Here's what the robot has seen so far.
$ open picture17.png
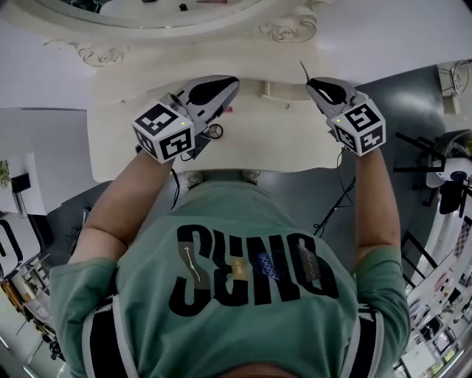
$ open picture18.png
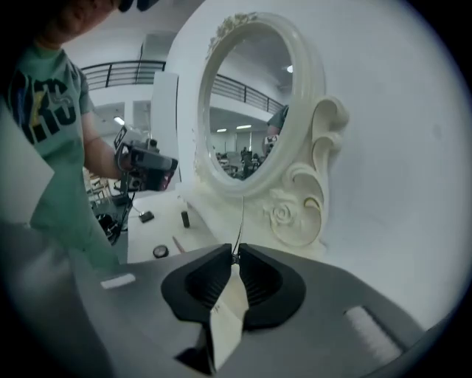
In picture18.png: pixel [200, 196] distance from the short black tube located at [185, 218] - 0.12 m
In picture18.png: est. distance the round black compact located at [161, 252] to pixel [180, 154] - 0.99 m
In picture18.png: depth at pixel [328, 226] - 0.16 m
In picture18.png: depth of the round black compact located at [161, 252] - 0.28 m
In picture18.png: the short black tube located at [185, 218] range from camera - 0.41 m
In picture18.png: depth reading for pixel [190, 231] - 0.40 m
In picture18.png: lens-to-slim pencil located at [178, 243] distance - 0.34 m
